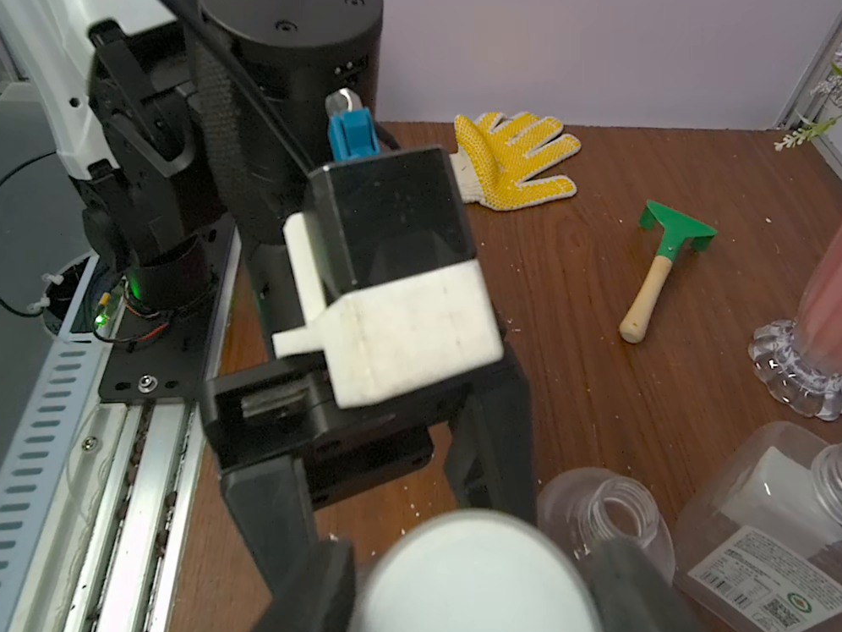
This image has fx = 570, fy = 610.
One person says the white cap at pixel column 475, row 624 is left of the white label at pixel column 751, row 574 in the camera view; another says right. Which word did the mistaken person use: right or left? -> Right.
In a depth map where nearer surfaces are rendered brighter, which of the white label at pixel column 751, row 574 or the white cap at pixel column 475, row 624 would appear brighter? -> The white cap.
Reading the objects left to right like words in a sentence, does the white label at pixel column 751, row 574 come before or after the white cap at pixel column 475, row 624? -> After.
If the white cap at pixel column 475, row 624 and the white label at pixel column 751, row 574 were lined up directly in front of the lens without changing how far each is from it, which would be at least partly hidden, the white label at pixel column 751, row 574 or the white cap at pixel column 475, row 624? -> The white label.
